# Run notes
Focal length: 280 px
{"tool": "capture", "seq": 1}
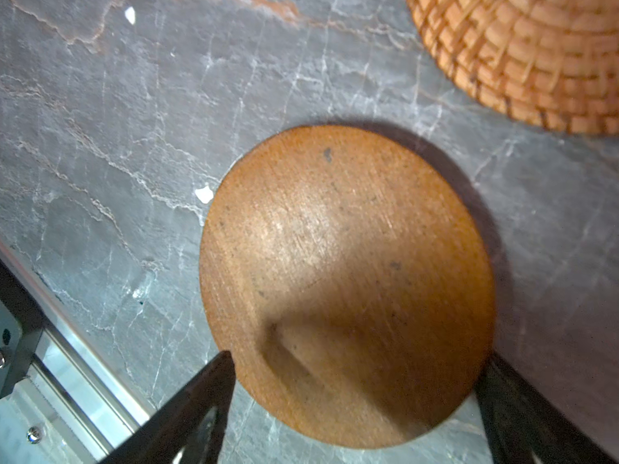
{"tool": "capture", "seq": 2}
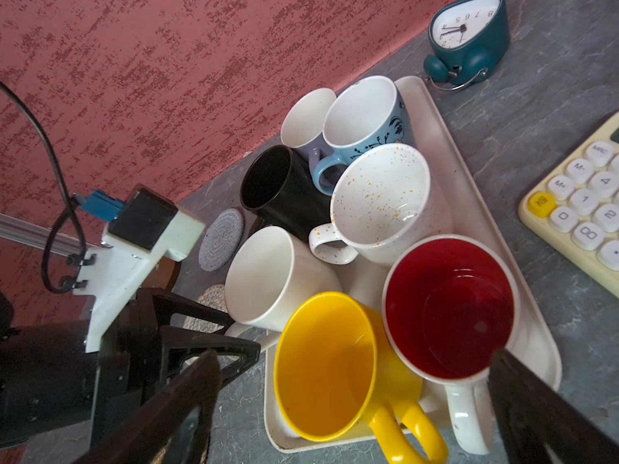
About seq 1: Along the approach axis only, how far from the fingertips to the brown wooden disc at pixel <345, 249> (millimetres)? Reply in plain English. 16mm along the approach axis.
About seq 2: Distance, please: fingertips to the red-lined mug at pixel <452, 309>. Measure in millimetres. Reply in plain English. About 170mm.
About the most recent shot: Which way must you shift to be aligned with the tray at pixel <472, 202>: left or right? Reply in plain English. That's right.
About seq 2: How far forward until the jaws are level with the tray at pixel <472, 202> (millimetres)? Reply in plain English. Roughly 185mm ahead of the tips.
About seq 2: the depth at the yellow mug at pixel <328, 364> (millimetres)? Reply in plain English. About 238mm.
